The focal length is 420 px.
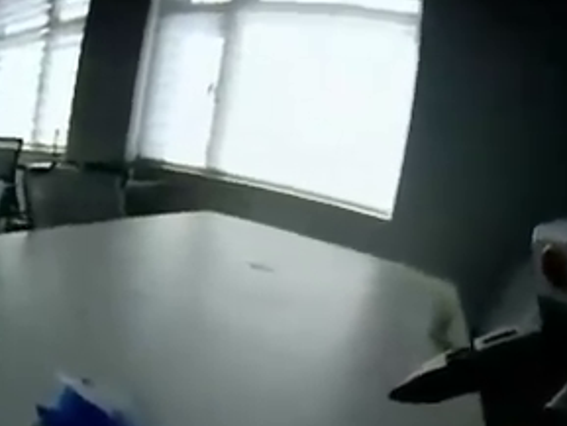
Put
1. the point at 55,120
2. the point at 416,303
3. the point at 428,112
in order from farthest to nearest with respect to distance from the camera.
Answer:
the point at 55,120 → the point at 428,112 → the point at 416,303

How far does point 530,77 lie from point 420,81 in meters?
0.56

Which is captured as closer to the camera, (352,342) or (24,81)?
(352,342)

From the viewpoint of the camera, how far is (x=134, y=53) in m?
2.53

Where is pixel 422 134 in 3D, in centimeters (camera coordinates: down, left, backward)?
(-39.1, -67.3, -190.7)

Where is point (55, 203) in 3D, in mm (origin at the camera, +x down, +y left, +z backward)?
(-56, 766, -1268)

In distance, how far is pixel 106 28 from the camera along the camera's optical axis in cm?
260.5

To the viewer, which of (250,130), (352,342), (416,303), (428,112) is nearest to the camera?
(352,342)

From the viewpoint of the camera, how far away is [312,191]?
2.25 m

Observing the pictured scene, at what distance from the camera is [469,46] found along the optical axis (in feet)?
5.76

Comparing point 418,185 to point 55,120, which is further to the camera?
point 55,120

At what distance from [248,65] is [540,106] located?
158.8cm

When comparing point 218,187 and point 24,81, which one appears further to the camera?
point 24,81

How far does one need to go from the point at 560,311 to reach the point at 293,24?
227.4 cm

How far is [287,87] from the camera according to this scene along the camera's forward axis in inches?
88.63

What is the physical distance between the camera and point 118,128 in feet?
8.64

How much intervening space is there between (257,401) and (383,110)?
178.8 cm

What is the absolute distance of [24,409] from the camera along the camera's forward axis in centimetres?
37.0

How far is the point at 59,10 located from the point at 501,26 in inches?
126.14

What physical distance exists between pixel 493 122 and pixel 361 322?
4.491ft

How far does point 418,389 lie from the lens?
0.29 m

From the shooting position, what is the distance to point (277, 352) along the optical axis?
683mm

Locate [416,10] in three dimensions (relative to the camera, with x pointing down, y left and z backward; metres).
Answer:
(-1.054, -0.710, -1.891)
